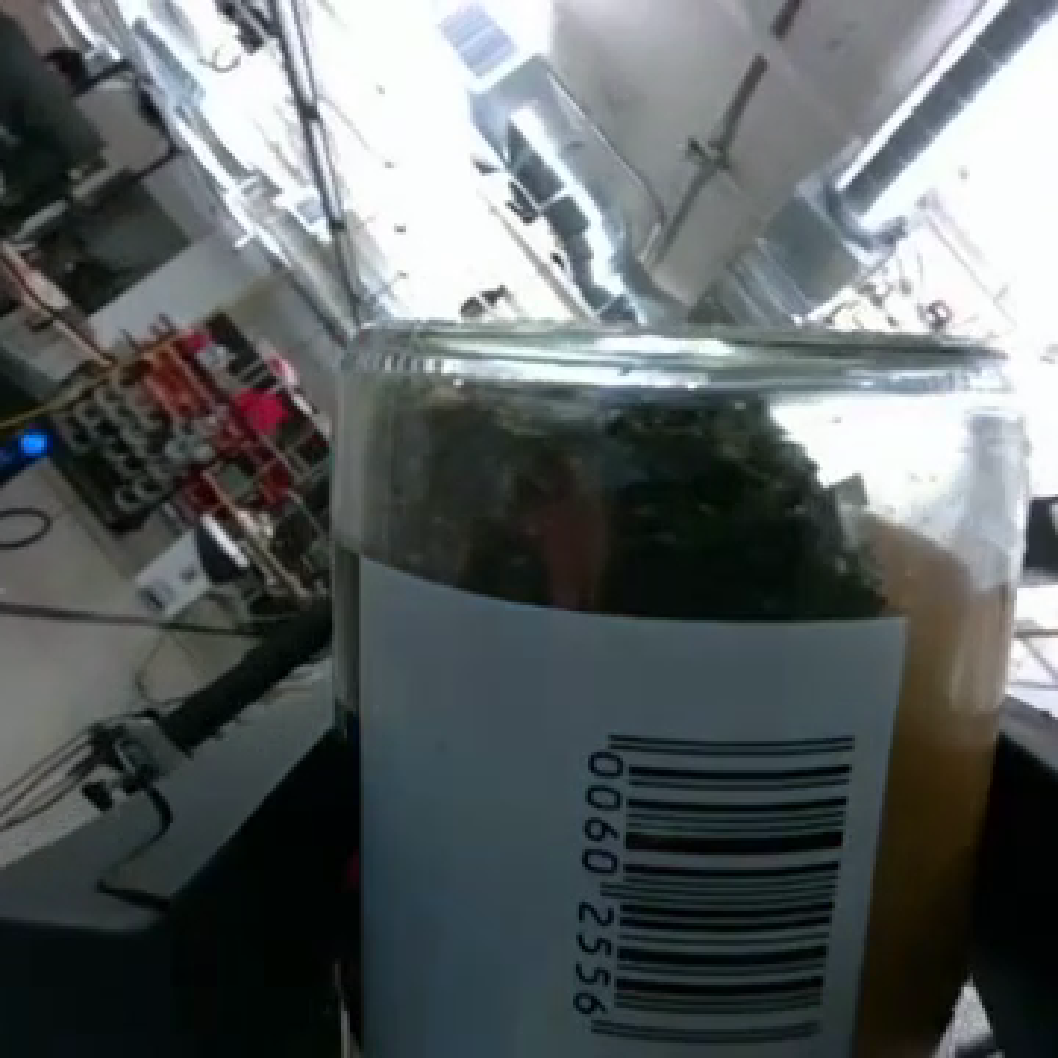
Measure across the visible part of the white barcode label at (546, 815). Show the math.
Physical size ≈ 4.0 cm
Edge pixels: (366, 809), (877, 827)
Size in pixels = √((877 − 366)² + (827 − 809)²) = 511 px
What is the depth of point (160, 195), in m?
4.54
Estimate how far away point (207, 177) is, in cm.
460.2
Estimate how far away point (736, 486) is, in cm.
6.4
